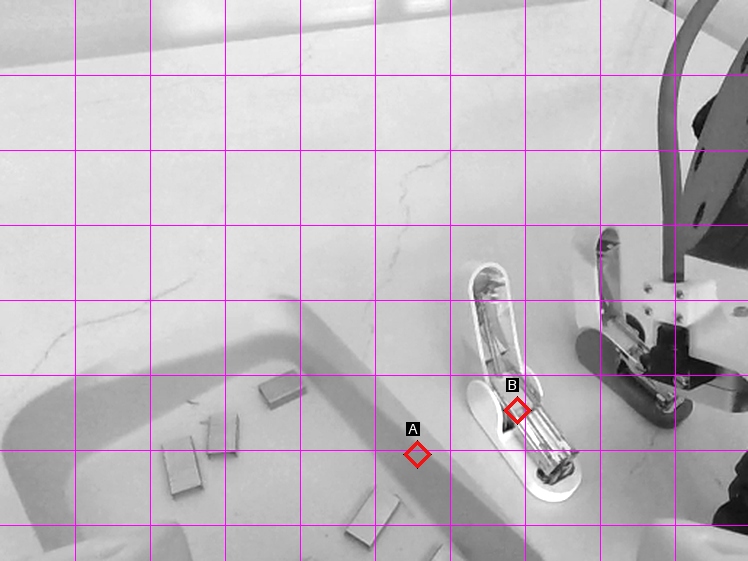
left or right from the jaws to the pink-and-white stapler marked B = right
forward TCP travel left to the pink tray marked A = 121 millimetres
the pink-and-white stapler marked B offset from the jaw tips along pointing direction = 154 millimetres
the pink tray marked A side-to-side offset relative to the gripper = 3 millimetres to the right
